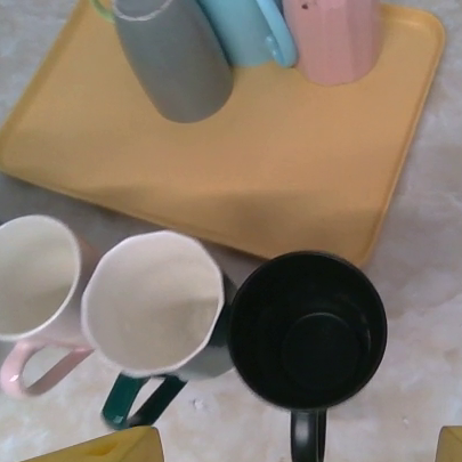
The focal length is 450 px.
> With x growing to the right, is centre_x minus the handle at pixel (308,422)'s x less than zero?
yes
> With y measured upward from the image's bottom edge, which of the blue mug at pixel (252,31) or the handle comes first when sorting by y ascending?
the handle
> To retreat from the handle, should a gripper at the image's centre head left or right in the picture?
left
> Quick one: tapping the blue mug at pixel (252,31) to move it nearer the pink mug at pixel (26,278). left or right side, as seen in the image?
right
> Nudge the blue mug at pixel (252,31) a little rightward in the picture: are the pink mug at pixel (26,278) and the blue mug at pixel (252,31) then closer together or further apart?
further apart
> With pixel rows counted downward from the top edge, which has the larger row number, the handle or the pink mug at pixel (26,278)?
the handle
